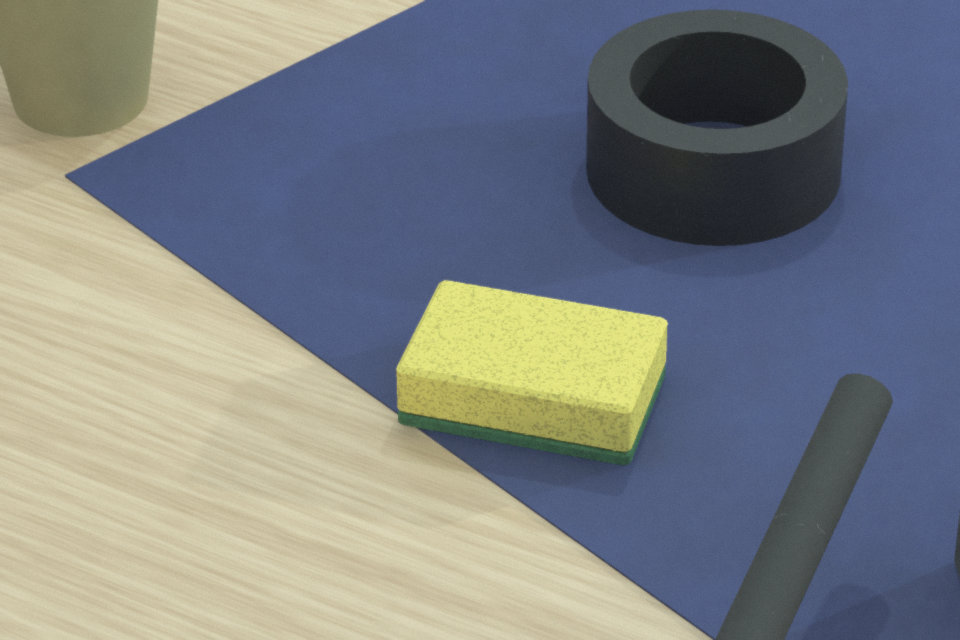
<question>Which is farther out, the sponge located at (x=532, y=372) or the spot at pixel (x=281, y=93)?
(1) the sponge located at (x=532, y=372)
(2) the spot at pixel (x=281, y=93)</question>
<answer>(2)</answer>
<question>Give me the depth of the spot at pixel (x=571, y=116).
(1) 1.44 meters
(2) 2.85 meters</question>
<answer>(1)</answer>
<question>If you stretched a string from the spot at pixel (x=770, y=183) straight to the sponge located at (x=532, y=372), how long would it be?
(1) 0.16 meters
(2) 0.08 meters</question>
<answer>(1)</answer>
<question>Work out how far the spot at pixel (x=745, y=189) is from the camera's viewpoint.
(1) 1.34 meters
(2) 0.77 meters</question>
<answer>(1)</answer>
